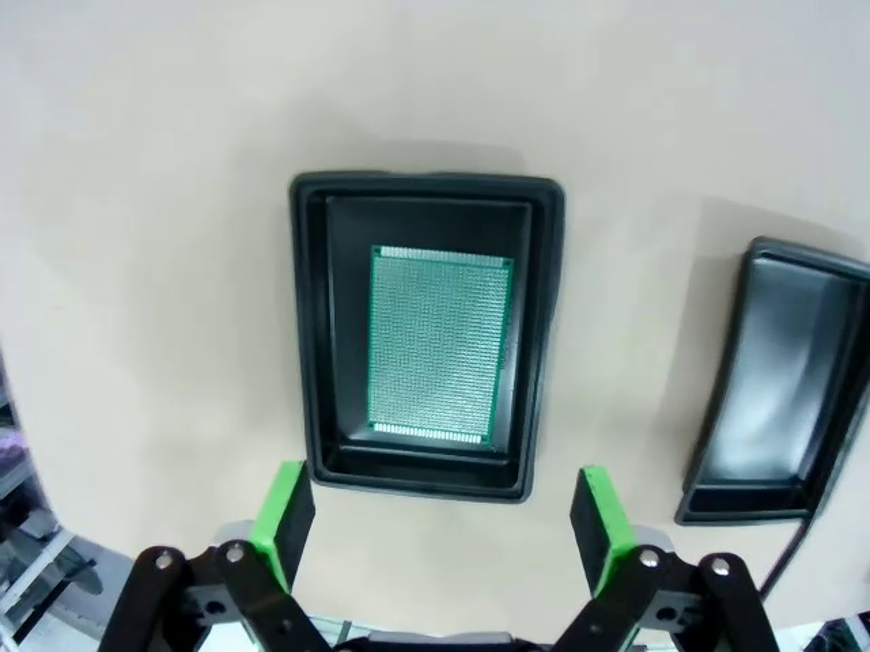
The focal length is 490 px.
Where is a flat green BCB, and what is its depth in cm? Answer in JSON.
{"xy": [442, 344], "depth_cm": 28.7}
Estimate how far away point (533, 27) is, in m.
0.22
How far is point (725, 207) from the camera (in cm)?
24.1
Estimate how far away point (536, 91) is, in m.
0.23
